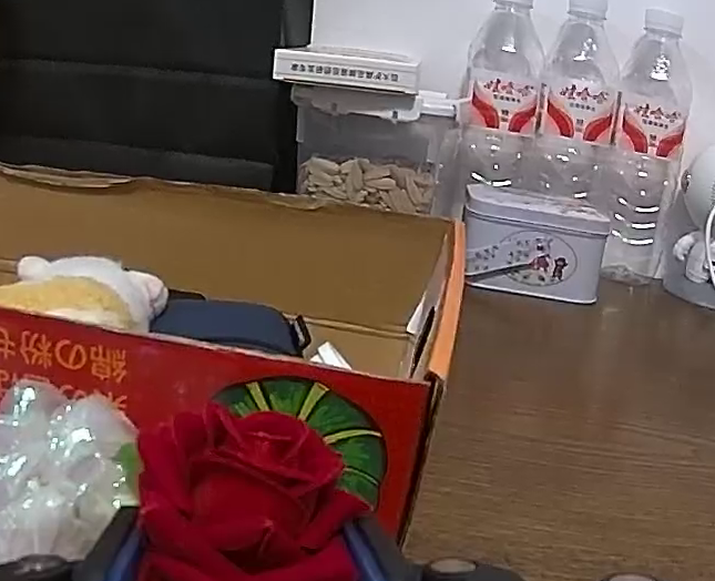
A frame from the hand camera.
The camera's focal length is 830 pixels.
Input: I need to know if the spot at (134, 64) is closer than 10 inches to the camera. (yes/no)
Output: No.
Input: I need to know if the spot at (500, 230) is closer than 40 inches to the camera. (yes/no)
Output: Yes.
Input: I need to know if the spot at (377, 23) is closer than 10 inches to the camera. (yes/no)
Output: No.
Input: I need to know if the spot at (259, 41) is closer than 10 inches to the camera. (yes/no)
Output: No.
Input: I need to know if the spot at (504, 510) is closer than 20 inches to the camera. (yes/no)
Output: Yes.
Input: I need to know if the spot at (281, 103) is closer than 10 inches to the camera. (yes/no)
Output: No.
